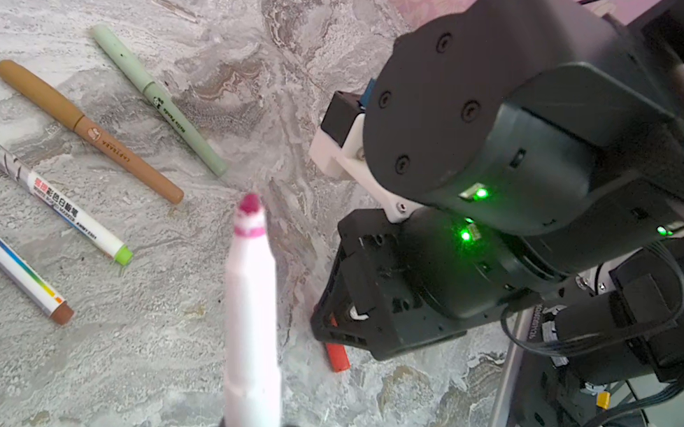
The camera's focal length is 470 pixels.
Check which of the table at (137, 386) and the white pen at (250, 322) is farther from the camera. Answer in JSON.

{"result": "table"}

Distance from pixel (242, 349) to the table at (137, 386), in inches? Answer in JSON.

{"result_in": 7.8}

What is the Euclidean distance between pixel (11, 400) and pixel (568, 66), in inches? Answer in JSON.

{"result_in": 9.9}

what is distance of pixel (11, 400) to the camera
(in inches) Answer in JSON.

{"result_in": 8.0}

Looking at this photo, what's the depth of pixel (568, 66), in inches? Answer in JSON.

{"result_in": 4.9}

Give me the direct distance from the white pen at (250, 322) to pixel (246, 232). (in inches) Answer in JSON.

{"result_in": 0.6}

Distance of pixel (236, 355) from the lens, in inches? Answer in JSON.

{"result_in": 3.1}

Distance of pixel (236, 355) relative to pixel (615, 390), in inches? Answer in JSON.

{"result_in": 18.9}

